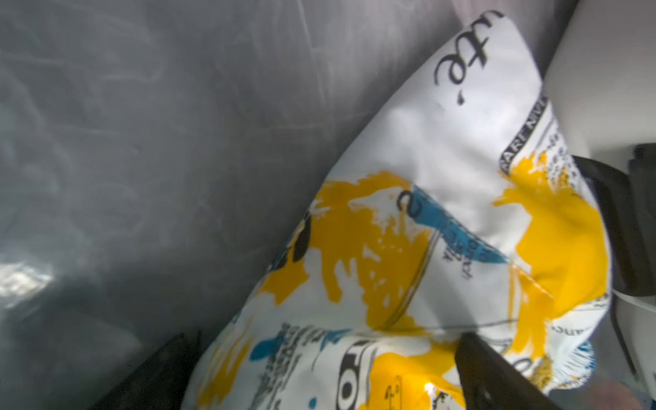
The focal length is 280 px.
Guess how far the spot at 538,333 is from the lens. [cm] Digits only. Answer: 10.2
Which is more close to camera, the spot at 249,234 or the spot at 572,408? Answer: spot at 249,234
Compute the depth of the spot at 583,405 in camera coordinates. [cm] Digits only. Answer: 32.2
